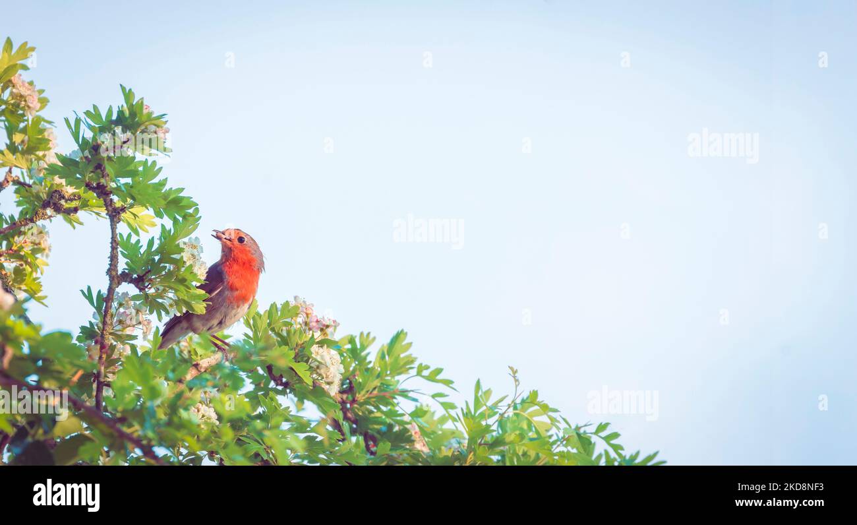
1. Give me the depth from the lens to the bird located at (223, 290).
about 66.0 cm
